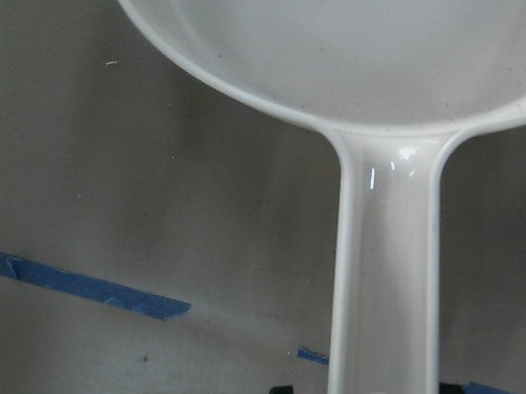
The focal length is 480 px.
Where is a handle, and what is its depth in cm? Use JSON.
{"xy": [382, 378], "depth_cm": 13.9}
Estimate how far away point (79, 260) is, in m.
0.22
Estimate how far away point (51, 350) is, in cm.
21.6
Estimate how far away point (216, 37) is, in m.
0.21
